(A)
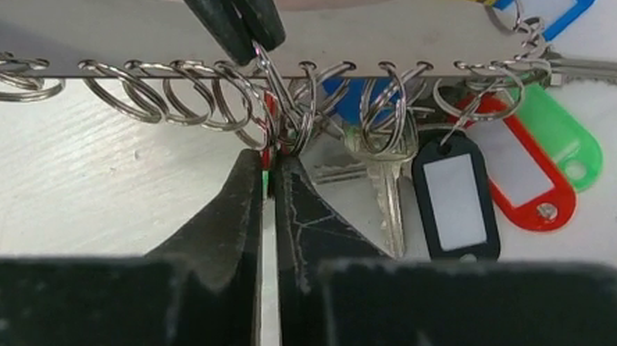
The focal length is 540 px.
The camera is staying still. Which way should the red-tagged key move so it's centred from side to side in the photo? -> left
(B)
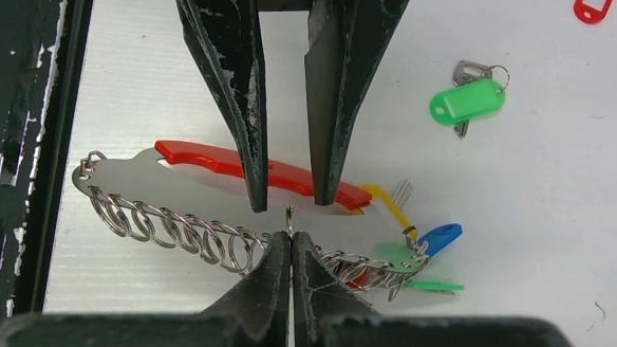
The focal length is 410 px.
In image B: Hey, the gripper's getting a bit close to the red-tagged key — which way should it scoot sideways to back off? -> left
